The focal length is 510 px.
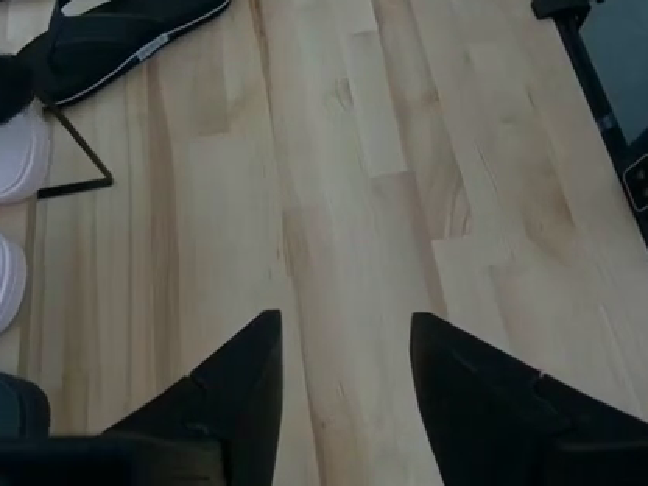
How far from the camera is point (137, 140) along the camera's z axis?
1.834ft

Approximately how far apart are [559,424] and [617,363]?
459 millimetres

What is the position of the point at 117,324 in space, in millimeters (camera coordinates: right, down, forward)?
(-202, 80, 482)

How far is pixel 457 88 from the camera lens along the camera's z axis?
563 mm

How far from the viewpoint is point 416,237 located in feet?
1.644

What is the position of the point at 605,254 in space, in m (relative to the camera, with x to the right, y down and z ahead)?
(0.265, 0.011, 0.487)

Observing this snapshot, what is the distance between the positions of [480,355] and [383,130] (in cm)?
48.7

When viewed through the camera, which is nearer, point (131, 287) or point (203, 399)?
point (203, 399)

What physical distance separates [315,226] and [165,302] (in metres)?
0.166

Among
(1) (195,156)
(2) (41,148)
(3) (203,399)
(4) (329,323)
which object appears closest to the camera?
(3) (203,399)

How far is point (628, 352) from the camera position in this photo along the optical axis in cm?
45.3

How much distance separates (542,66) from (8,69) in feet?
1.701

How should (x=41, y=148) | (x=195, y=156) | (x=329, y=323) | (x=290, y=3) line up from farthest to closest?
(x=290, y=3) > (x=195, y=156) > (x=329, y=323) > (x=41, y=148)

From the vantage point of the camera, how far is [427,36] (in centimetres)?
59.2

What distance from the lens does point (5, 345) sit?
0.480 meters

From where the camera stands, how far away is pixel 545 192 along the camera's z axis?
513 mm

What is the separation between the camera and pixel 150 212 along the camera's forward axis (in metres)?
0.525

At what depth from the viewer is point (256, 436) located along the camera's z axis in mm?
75

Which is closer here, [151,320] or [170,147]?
[151,320]

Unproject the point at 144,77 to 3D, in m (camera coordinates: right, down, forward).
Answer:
(-0.214, -0.197, 0.591)

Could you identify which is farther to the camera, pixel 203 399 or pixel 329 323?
pixel 329 323

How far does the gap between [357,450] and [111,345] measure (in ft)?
0.825

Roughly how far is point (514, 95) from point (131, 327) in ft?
1.535
